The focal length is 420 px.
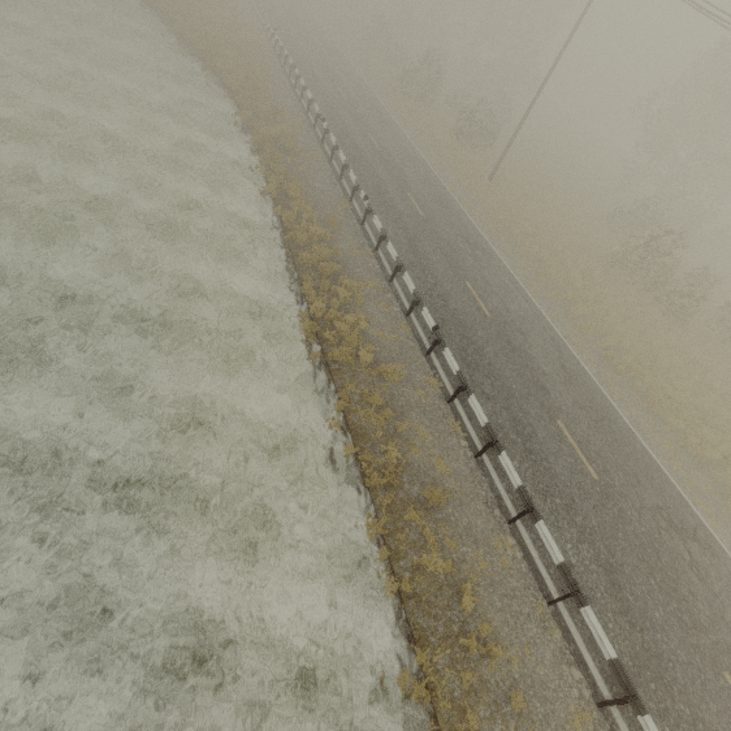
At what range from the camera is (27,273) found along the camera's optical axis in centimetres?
1236

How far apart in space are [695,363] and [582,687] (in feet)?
59.6

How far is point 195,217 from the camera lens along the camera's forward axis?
16.7m

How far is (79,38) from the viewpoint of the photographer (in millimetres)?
24348

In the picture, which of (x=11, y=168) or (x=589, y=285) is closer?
(x=11, y=168)

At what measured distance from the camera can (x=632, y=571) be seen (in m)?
10.8

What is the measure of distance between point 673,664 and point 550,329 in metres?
12.3

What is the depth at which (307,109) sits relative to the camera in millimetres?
26069

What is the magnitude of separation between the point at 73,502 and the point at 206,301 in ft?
23.4

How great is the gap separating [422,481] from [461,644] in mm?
3727

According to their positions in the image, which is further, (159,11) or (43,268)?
(159,11)

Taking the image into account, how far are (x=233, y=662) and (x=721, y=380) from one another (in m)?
23.5

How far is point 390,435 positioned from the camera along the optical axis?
11.7 m

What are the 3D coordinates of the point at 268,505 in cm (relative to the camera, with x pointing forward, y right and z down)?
(997, -231, 337)

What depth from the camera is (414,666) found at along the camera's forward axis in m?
8.29

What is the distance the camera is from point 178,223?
16130 mm

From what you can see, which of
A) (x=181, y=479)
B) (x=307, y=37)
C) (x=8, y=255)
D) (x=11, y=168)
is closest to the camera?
(x=181, y=479)

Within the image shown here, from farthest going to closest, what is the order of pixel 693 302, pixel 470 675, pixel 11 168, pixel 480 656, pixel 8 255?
pixel 693 302 → pixel 11 168 → pixel 8 255 → pixel 480 656 → pixel 470 675

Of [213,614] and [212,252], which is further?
[212,252]

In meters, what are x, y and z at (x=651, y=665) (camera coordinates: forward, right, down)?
(9.25, 6.64, 6.97)

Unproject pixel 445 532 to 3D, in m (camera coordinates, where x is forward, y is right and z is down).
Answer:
(10.19, 2.00, 4.18)
